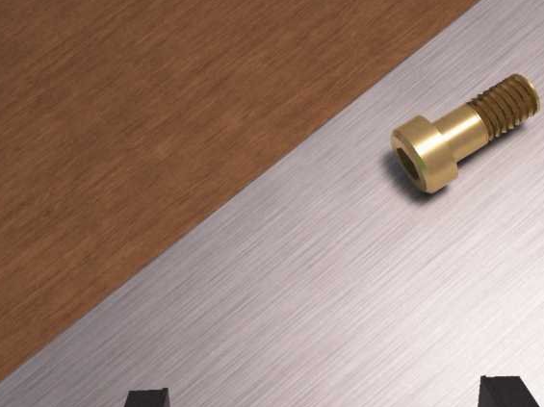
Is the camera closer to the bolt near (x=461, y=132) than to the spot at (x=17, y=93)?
yep
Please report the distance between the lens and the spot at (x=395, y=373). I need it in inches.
around 7.2 inches
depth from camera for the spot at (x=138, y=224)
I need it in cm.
around 109.3 centimetres
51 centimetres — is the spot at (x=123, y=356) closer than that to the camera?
yep
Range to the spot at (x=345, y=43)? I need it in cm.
around 114.5 centimetres
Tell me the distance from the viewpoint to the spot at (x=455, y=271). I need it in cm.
around 19.1 centimetres
